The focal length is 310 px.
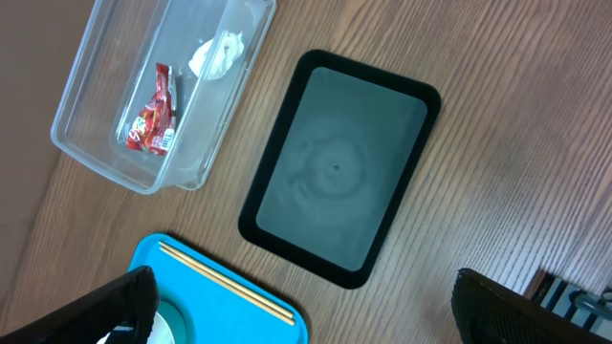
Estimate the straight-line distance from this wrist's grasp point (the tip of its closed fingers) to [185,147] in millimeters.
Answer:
350

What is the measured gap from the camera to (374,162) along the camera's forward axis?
1.372 feet

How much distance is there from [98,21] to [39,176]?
0.313 meters

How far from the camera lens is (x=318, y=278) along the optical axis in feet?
1.440

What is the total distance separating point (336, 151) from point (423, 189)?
0.125 meters

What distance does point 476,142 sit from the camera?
15.33 inches

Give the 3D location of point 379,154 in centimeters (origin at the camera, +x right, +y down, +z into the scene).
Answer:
(10.2, -2.2, 41.6)

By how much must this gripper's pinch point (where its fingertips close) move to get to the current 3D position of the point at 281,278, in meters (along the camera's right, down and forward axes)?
(-0.031, 0.122, 0.357)

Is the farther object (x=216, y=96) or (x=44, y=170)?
(x=44, y=170)

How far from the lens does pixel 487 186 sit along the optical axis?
0.387 metres

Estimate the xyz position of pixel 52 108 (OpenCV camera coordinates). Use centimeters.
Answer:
(-41.4, -10.3, 50.6)

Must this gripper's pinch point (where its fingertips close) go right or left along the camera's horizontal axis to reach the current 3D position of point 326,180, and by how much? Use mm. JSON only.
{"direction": "right", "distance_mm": 33}

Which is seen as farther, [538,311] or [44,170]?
[44,170]

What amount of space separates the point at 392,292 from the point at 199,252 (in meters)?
0.291

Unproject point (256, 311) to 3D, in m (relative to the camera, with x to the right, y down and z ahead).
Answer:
(-0.069, 0.209, 0.458)

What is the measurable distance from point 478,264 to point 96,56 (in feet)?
1.862

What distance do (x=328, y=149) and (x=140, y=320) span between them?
1.190 ft

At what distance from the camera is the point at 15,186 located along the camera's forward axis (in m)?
0.507

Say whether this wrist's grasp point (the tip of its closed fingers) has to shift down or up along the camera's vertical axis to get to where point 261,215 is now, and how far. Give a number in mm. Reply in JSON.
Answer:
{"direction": "down", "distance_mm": 31}

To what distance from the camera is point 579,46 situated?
0.363 m

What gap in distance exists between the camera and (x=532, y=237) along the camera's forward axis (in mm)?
376

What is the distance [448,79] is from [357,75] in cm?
11.7

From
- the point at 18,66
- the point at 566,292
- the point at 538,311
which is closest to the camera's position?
the point at 538,311

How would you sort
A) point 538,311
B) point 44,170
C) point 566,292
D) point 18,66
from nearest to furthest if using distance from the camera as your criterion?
point 538,311 → point 566,292 → point 18,66 → point 44,170

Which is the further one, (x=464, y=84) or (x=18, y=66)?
(x=18, y=66)

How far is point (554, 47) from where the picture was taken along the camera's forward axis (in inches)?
14.53

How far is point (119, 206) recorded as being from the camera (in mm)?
518
